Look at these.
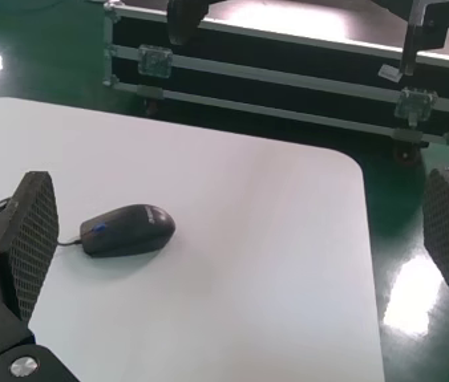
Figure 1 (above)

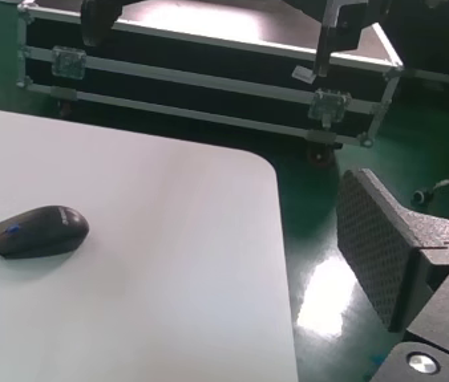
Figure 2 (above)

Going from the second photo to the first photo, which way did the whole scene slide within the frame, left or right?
right

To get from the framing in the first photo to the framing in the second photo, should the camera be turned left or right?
right

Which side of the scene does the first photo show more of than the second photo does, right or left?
left

